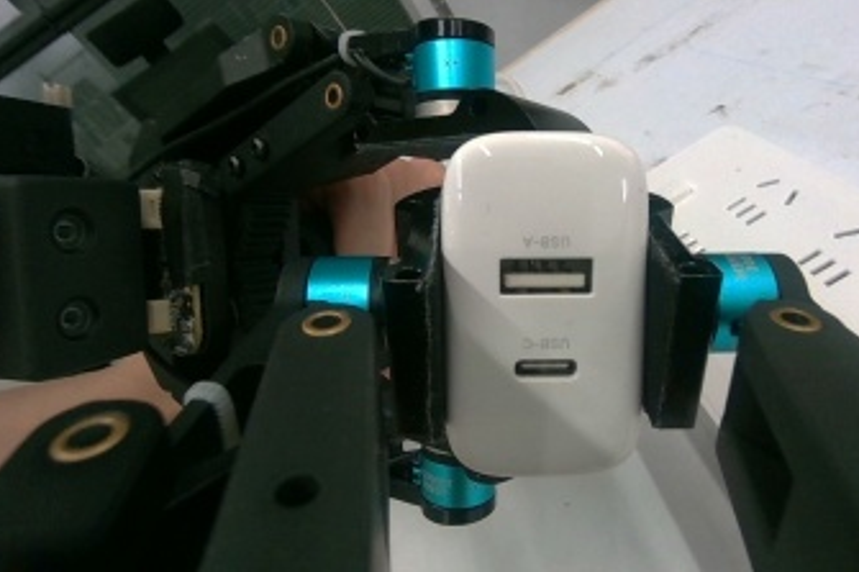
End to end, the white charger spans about 54 mm.
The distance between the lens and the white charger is 86 mm.
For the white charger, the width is 32 mm.
